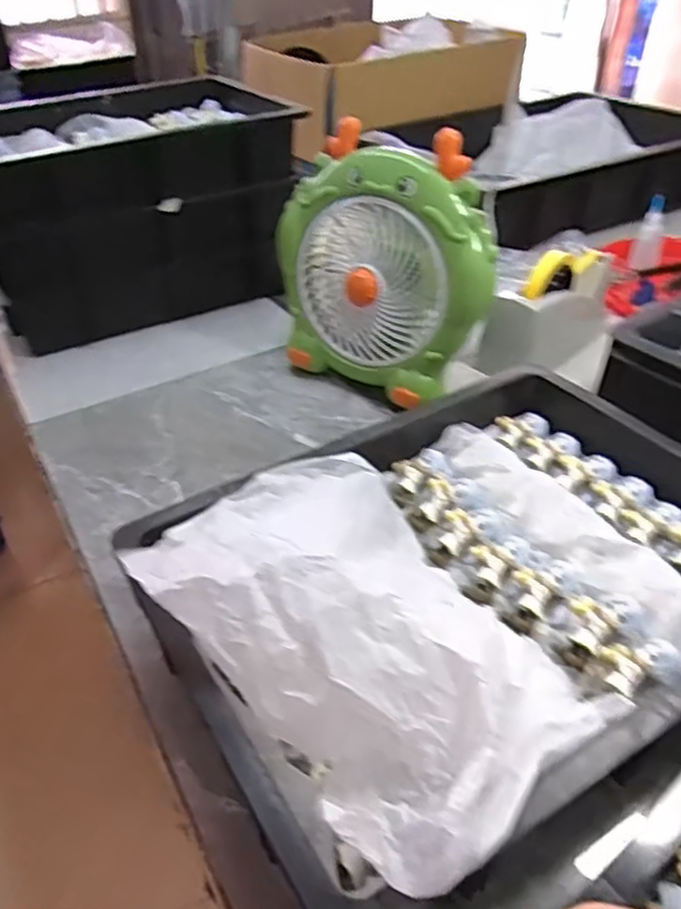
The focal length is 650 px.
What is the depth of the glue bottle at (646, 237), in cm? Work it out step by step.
Edge pixels: (656, 193), (642, 270)
Physical size ≈ 12.0 cm
Apparent size = √((656 − 642)² + (270 − 193)²) = 78 px
Distance = focal length × physical size ÷ apparent size = 650 × 12.0 ÷ 78 = 100.0 cm
